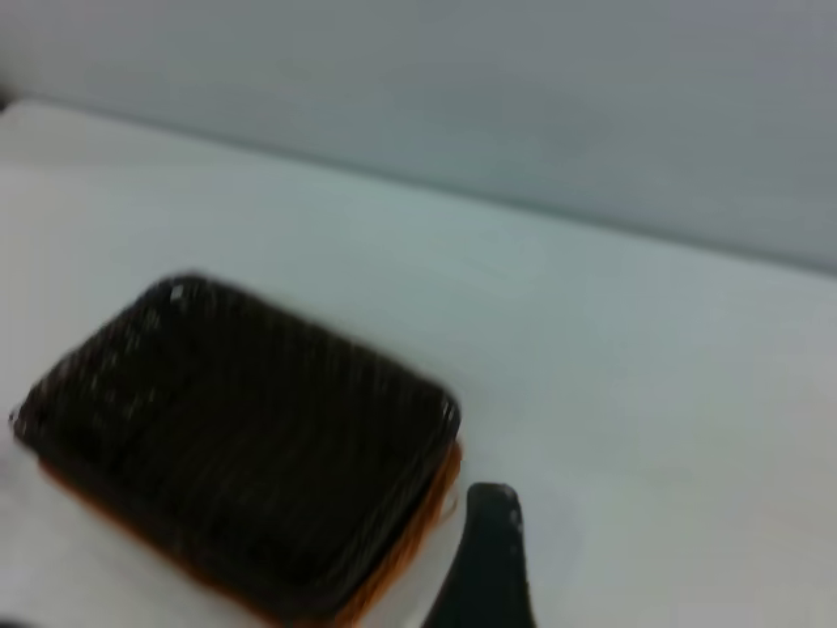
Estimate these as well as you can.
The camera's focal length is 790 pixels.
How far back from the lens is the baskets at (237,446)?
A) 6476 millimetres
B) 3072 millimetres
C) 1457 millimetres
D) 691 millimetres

D

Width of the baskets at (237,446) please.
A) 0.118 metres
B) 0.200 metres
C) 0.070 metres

B

